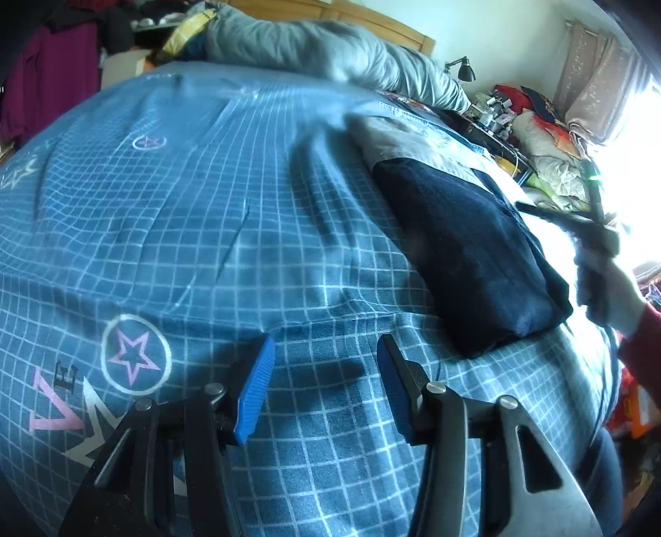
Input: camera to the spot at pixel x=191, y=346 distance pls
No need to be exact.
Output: ~10 centimetres
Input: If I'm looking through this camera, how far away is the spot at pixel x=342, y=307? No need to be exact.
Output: ~14 centimetres
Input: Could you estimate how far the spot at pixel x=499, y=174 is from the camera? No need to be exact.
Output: ~63 centimetres
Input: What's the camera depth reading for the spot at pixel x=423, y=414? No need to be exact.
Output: ~7 centimetres
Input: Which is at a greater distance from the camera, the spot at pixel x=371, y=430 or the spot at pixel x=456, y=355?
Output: The spot at pixel x=456, y=355
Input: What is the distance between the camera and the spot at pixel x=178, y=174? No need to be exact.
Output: ~17 centimetres
